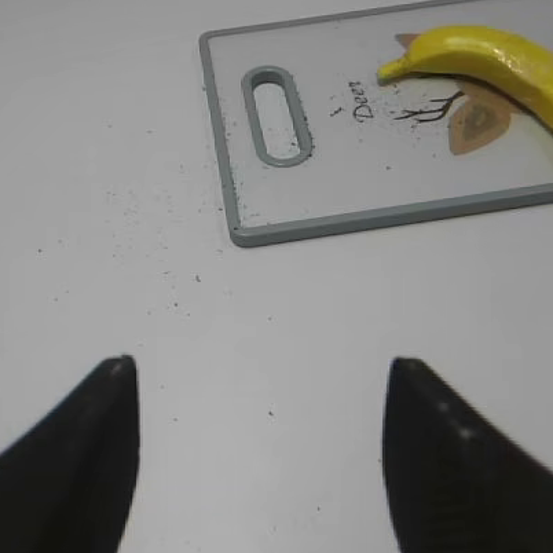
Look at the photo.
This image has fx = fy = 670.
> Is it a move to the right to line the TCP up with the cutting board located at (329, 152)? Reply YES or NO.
YES
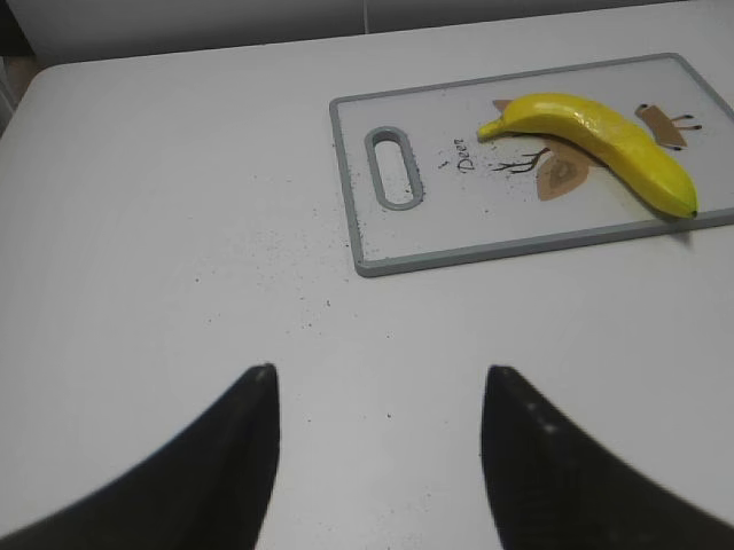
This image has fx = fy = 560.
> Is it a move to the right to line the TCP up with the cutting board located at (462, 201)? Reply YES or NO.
YES
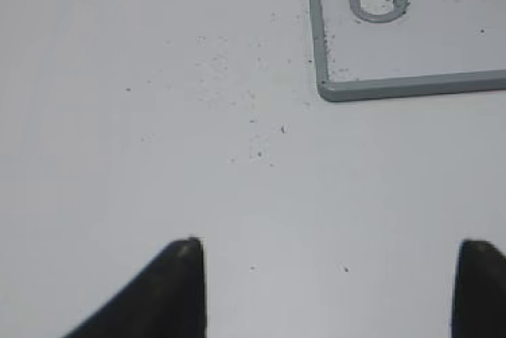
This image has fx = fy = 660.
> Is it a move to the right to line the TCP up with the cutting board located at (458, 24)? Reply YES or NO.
YES
